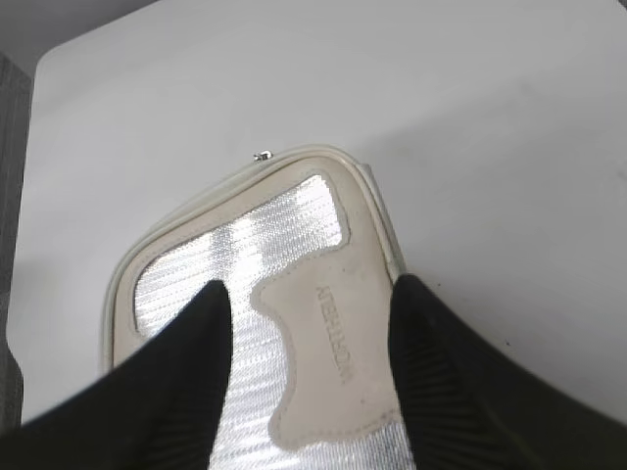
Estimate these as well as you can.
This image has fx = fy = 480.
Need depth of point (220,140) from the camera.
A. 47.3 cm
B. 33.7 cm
A

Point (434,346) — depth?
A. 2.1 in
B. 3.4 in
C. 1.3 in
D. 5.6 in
B

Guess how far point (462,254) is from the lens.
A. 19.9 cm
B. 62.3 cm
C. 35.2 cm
C

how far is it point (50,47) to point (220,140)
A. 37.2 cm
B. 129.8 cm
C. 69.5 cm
A

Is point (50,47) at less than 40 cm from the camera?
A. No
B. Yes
A

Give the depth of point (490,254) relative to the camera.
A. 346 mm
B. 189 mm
A

